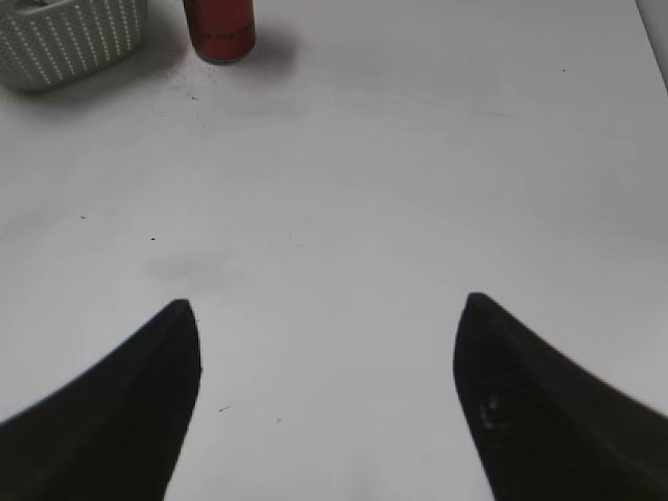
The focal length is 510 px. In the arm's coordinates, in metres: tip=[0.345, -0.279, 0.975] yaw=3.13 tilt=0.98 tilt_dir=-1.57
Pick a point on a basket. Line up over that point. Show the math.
Basket: at (54, 44)
Where the gripper would land: (337, 459)
Gap right in the picture ≈ -0.197 m
Gap up in the picture ≈ 0.274 m
Picture right, in the arm's axes = (cos(yaw), sin(yaw)) = (cos(3.13), sin(3.13)) = (-1.000, 0.012)
Picture up, in the arm's axes = (-sin(yaw), cos(yaw)) = (-0.012, -1.000)
Move = gap right × picture right + gap up × picture up = -0.197 × (-1.000, 0.012) + 0.274 × (-0.012, -1.000) = (0.194, -0.276) m
Goal = tip + move = (0.345, -0.279) + (0.194, -0.276) = (0.539, -0.555) m
Distance to move = √(0.194² + (-0.276)²) = 0.337 m
Lined up before the move (within 0.02 m)? 0.337 ≥ 0.02, so no
